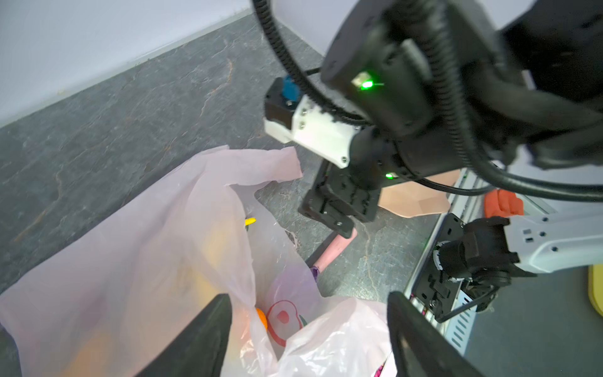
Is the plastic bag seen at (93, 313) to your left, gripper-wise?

Yes

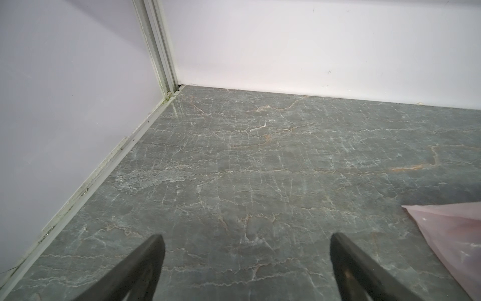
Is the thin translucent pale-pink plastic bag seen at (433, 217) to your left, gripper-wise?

No

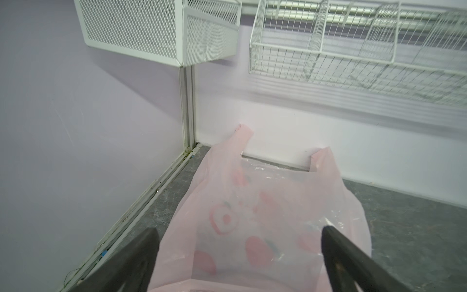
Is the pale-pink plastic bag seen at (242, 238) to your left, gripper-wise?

No

